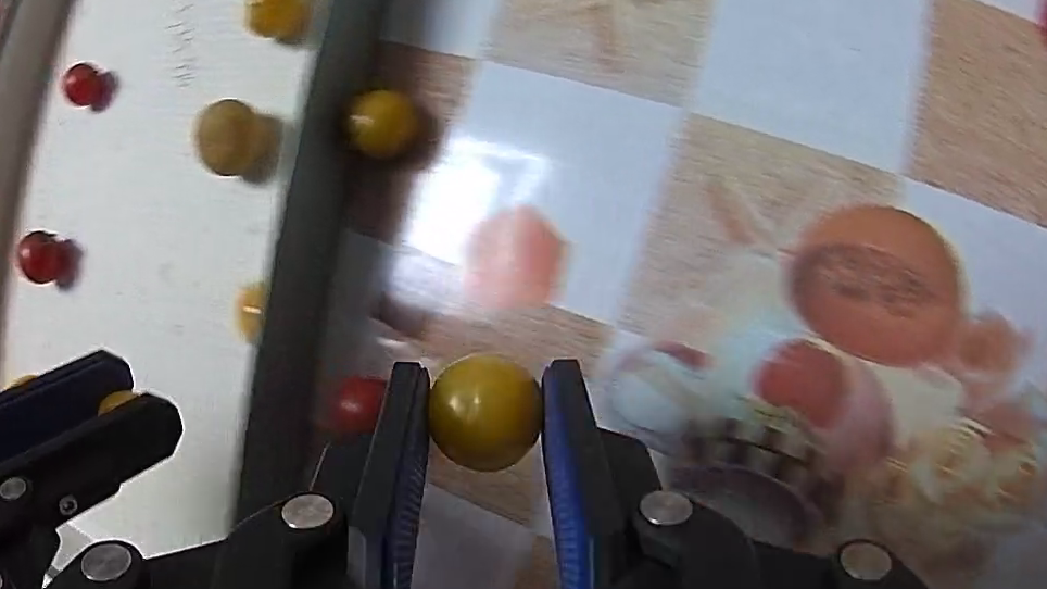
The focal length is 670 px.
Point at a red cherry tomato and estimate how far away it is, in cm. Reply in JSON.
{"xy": [355, 408], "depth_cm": 18.2}
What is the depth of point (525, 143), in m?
0.197
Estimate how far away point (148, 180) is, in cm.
24.3
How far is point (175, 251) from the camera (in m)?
0.232
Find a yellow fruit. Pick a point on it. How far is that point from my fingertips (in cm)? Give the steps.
Where the fingertips would meet: pixel (487, 399), depth ≈ 12.9 cm
Yellow fruit: pixel (488, 408), depth ≈ 11.2 cm
Forward = object depth − fingertip depth = 11.2 − 12.9 = -1.7 cm
Right of the fingertips ≈ 0.0 cm
Down from the fingertips ≈ -0.3 cm
Straight-line distance = √(forward² + right² + down²) = √((-1.7)² + 0.0² + (-0.3)²) = 1.7 cm
